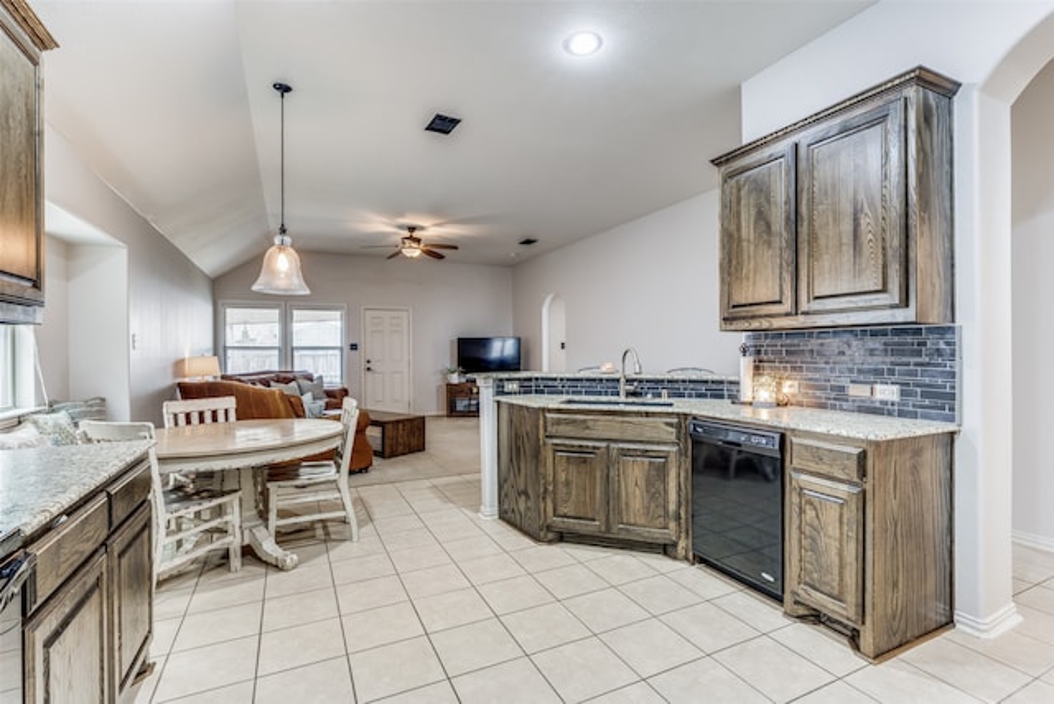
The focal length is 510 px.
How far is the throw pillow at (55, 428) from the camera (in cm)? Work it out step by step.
Opposite edges: (26, 422), (73, 421)
Physical size: about 25.0 cm
Size in the image = sqrt((73 - 26)^2 + (422 - 421)^2) = 47 px
Distance from the camera = focal length * physical size / size in the image = 510 * 25.0 / 47 = 271.3 cm
